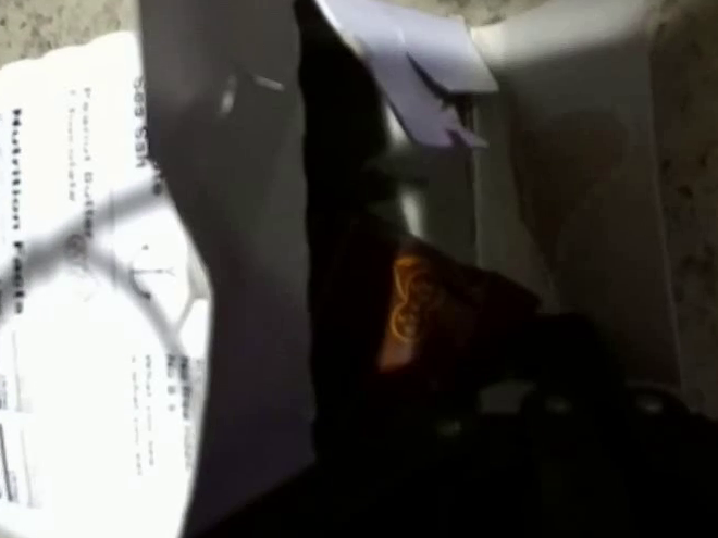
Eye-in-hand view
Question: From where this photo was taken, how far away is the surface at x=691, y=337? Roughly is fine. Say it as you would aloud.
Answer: Sixteen centimetres

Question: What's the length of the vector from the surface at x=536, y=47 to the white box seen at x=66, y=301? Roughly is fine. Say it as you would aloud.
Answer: Twelve centimetres

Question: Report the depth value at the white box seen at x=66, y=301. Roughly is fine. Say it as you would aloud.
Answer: Nineteen centimetres

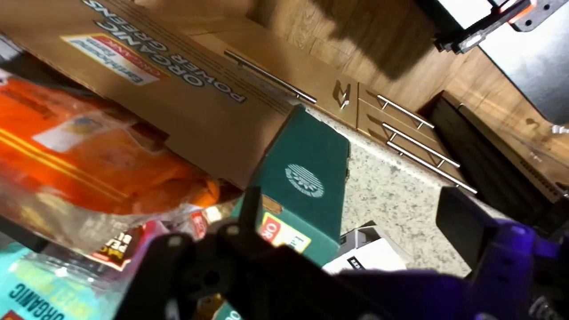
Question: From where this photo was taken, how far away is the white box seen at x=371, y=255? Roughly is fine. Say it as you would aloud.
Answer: Fifty-eight centimetres

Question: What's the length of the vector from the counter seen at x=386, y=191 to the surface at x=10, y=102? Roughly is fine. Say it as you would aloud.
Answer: Fifty-three centimetres

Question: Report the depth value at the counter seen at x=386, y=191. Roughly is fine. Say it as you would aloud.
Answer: Fifty-nine centimetres

